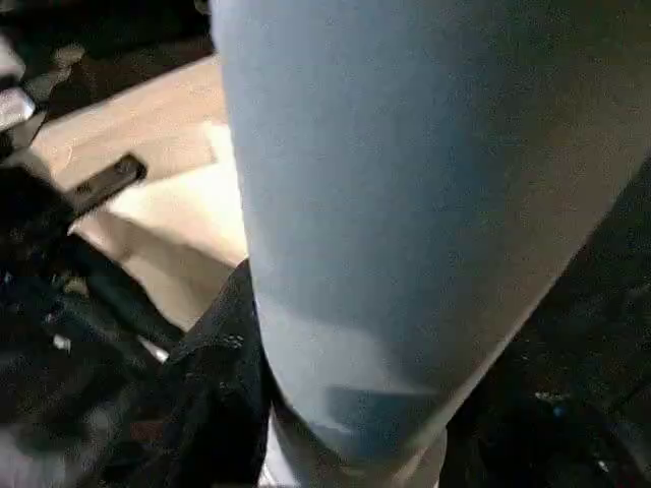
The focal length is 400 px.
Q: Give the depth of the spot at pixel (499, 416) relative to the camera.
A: 6.9 centimeters
